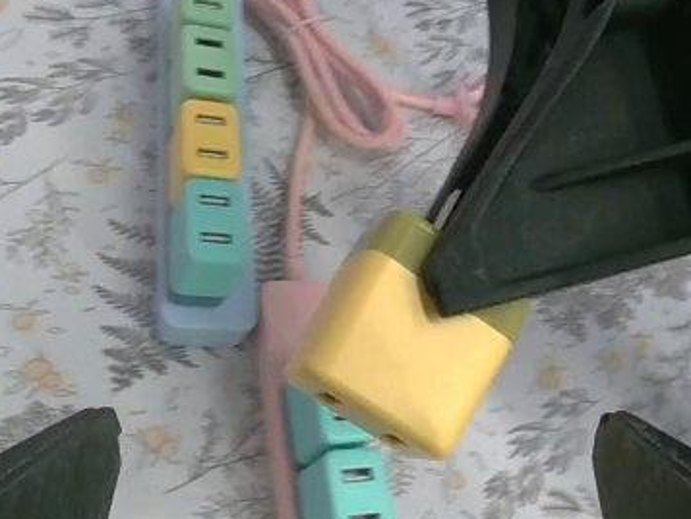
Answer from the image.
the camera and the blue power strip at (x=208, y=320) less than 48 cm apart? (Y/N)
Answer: Y
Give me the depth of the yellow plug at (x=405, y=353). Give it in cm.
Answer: Around 18.1 cm.
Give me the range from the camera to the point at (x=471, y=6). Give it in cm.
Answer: It's about 59.6 cm away.
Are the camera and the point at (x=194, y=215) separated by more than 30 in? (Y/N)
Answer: N
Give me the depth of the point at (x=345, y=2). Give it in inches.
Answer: Roughly 21.8 in from the viewpoint.
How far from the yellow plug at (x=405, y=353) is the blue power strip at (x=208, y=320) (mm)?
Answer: Best guess: 213 mm.
